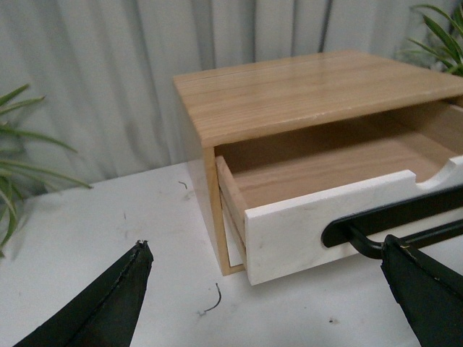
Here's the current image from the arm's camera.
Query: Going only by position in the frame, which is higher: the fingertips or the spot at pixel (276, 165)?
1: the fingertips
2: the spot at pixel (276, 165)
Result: 2
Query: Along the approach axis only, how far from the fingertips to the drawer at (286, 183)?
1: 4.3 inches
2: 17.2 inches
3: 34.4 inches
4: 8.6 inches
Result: 4
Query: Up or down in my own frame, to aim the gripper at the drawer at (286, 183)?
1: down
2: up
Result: 1
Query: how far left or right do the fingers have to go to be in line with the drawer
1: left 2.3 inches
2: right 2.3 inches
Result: 2
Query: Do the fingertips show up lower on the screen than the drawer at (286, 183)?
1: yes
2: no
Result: 1
